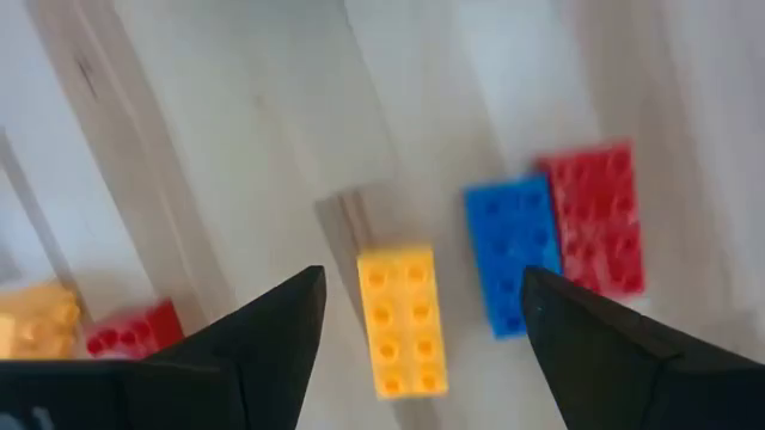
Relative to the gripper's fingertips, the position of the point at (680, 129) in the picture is higher.
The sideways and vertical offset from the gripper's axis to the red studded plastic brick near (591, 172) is 6.8 cm to the right and 2.0 cm up.
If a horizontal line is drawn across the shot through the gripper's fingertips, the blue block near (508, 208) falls above it.
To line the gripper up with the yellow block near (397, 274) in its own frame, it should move 0.7 cm to the left and 2.1 cm down.
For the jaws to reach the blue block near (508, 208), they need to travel 3.7 cm to the right, 0.6 cm up and 4.9 cm forward.
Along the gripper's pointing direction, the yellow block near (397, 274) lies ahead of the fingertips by 4.5 cm.
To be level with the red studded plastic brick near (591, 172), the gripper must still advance 5.0 cm.
